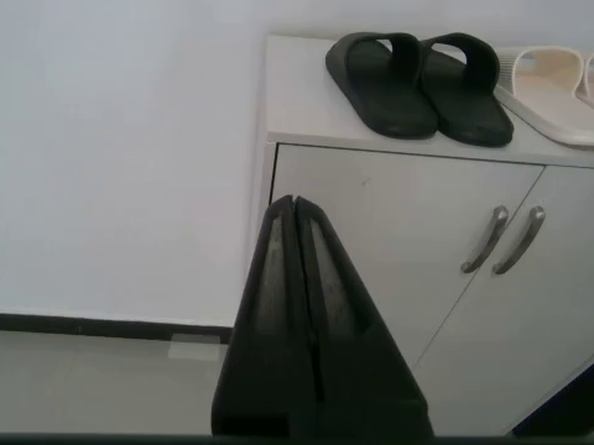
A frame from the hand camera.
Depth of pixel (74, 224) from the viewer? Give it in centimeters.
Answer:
80.1
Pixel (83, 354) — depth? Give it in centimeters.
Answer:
100.3
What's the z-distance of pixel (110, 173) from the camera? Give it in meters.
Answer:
0.734
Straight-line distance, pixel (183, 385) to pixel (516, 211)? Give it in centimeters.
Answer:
87.7
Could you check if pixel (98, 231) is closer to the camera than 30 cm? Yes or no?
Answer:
no
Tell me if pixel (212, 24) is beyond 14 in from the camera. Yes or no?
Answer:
yes
